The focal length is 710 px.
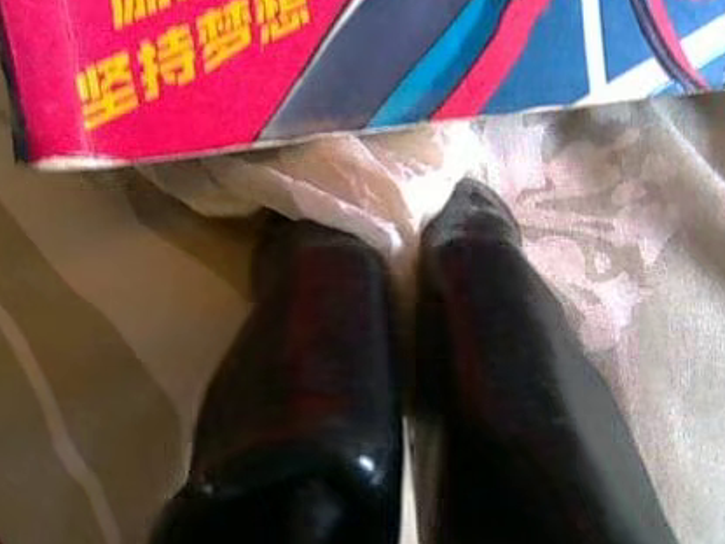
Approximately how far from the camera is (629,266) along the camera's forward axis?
0.112 metres

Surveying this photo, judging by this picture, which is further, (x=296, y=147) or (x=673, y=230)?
(x=673, y=230)

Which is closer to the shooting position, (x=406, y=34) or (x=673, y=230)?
(x=406, y=34)

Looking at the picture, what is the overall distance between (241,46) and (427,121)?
0.078 ft

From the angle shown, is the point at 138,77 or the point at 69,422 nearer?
the point at 138,77

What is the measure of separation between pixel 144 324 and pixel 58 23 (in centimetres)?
4.3

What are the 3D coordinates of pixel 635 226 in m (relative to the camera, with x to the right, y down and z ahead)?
(0.044, -0.007, 0.113)

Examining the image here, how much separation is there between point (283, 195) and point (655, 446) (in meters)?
0.073

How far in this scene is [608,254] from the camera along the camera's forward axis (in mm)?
112

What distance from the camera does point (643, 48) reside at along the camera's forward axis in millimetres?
95

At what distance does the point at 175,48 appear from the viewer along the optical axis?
7.0 cm

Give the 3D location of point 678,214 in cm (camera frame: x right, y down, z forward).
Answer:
(5.1, -0.9, 11.3)

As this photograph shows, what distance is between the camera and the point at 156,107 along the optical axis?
0.071 metres

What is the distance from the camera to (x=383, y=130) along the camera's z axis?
0.268 ft

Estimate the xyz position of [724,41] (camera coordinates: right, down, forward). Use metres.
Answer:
(0.050, -0.032, 0.097)

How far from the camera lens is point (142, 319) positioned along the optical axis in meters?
0.096

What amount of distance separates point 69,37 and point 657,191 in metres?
0.090

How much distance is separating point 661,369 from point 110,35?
0.303ft

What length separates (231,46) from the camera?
7.3 centimetres

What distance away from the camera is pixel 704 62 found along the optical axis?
9.8cm
